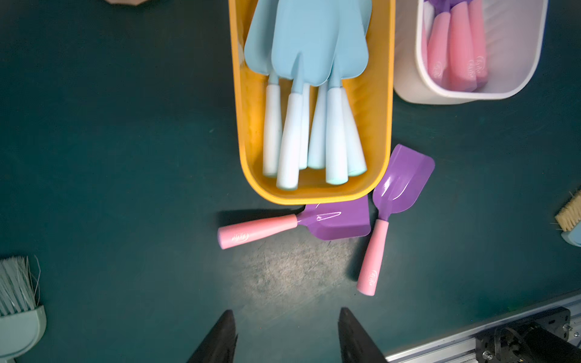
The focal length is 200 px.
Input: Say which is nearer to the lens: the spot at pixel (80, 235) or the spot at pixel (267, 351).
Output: The spot at pixel (80, 235)
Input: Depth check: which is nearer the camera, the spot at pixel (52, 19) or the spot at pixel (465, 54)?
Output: The spot at pixel (52, 19)
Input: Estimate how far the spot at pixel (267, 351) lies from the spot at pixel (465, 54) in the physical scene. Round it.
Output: 48 cm
